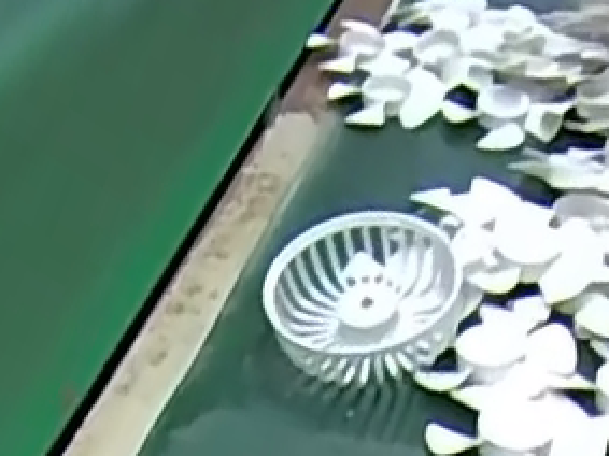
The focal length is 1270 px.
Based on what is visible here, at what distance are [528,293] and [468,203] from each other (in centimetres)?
8.4

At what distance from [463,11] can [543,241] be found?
0.875 ft

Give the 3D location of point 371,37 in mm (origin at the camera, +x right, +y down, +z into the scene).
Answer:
(45, -127, 846)

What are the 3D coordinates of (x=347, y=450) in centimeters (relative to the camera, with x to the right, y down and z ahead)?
(1.8, 9.3, 53.1)

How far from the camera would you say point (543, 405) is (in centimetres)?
53.9

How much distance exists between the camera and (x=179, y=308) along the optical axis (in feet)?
2.069

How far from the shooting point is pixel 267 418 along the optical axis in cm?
55.0

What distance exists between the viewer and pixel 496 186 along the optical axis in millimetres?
688

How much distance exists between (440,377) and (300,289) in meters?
0.081

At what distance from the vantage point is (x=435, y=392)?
0.558m

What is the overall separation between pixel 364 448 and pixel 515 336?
95 mm

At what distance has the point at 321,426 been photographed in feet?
1.792

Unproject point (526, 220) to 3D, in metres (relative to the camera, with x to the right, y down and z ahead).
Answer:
(0.115, -0.004, 0.655)

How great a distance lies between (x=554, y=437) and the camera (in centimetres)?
52.2

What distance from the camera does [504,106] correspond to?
2.511 ft

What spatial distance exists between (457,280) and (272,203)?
0.162m

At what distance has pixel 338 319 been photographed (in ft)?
1.921

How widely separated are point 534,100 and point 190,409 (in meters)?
0.323
